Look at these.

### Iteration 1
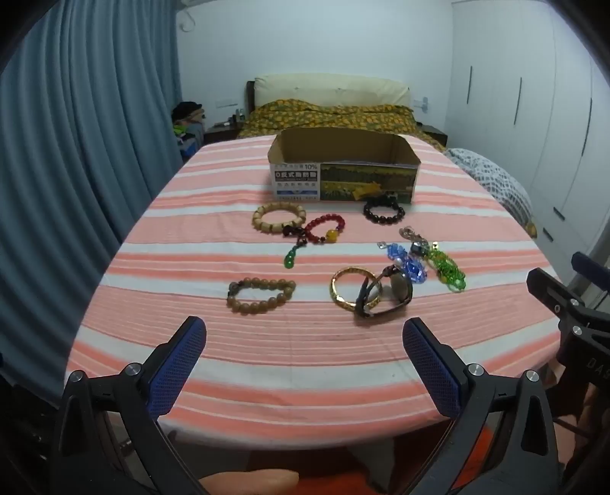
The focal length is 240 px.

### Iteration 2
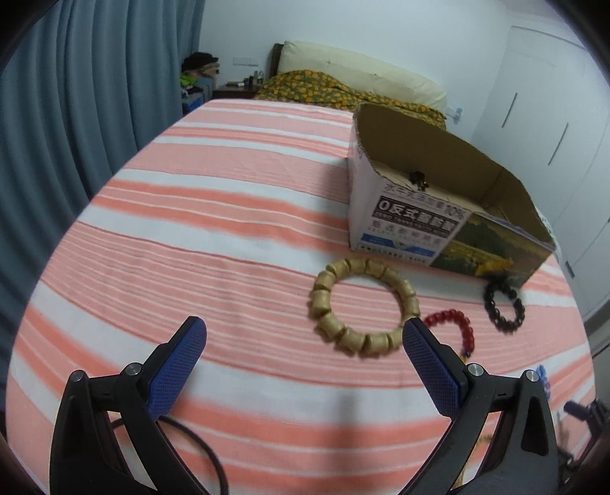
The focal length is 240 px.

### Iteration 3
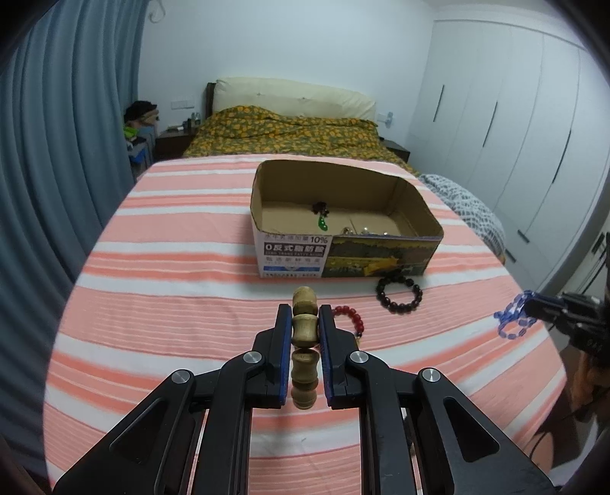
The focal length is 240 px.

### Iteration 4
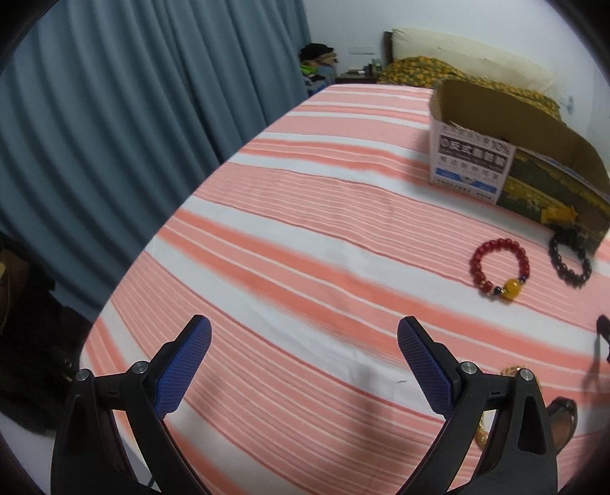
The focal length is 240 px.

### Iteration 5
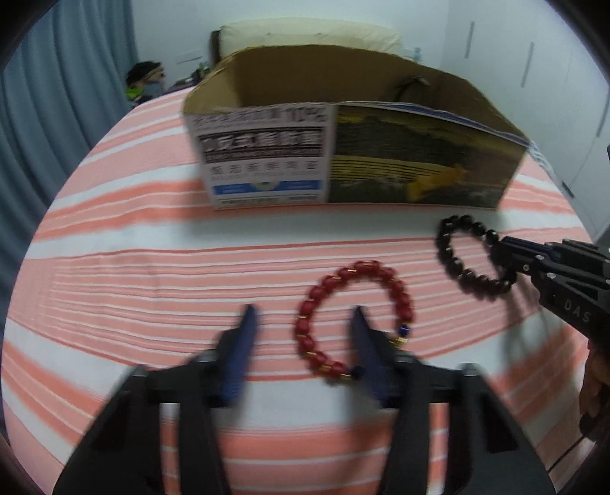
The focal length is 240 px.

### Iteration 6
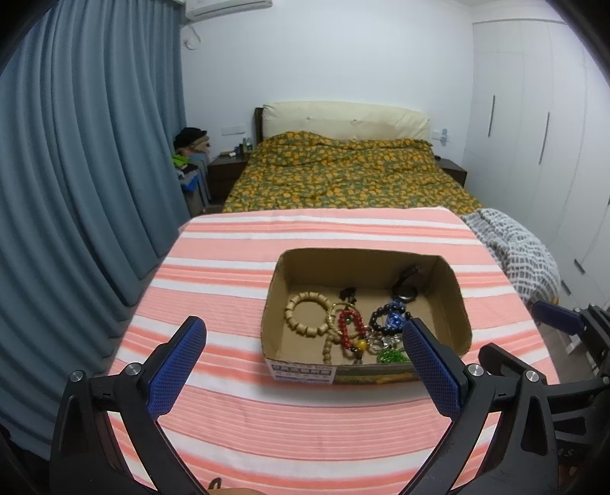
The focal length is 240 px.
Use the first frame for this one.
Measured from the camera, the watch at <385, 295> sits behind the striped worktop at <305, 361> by 2.3in.
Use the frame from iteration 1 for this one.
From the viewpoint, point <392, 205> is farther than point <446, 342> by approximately 7.9in.
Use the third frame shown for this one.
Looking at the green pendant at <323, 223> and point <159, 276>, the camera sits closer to point <159, 276>.
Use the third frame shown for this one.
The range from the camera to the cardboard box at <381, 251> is 12.3in.
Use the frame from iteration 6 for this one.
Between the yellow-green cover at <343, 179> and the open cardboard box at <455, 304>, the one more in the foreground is the open cardboard box.
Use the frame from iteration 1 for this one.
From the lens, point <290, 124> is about 74.8in away.
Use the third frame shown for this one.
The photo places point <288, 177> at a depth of 16.8in.
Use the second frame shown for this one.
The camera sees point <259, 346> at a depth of 5.6in.
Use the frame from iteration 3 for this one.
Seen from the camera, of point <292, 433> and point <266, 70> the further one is point <266, 70>.
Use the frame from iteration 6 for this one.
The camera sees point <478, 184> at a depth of 78.9in.
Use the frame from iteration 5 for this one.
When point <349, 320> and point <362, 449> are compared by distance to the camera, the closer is point <362, 449>.
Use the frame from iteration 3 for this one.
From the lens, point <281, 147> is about 65.0in away.
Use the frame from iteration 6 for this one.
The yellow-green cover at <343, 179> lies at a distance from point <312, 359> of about 58.2in.
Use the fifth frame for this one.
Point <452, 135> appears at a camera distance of 4.8in.
